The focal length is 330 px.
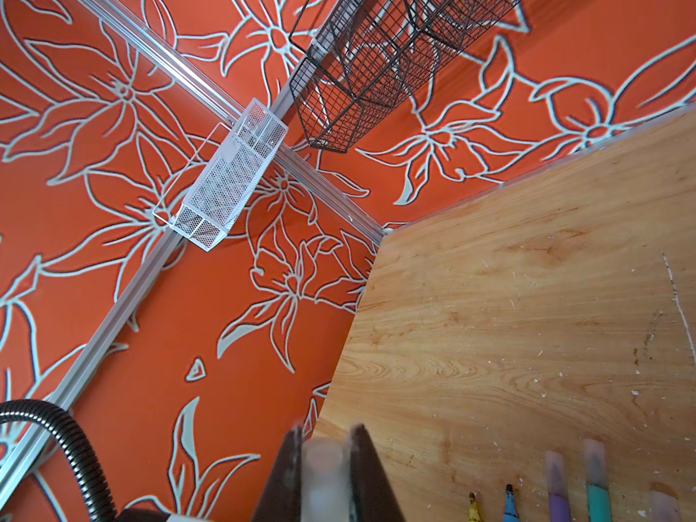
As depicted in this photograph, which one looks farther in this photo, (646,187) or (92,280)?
(92,280)

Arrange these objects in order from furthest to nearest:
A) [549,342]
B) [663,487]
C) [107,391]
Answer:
[107,391] > [549,342] > [663,487]

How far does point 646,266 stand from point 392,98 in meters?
0.410

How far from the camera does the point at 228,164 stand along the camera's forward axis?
0.575 metres

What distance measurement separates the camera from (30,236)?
509 mm

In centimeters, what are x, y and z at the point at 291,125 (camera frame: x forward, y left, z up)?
(72.8, 12.9, 28.3)

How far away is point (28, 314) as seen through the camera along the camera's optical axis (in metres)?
0.491

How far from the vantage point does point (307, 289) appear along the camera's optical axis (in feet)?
2.572

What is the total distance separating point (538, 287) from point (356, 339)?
1.265ft

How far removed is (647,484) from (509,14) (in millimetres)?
496

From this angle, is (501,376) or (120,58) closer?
(501,376)

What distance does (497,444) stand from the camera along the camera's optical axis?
15.37 inches

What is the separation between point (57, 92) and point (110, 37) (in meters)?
0.160

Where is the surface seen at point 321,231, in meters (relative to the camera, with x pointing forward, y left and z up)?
(0.836, 0.071, 0.070)

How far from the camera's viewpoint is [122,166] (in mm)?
605

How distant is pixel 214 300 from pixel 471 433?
49.9cm

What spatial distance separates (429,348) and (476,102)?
0.381 meters

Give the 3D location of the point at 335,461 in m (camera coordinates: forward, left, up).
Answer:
(0.085, 0.003, -0.047)

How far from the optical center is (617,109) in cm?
48.6

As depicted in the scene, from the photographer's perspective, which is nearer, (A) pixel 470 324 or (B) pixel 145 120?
(A) pixel 470 324

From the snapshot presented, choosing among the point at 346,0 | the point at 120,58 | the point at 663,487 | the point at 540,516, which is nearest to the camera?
the point at 663,487

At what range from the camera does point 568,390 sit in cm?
36.6

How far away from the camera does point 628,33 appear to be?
0.418 meters
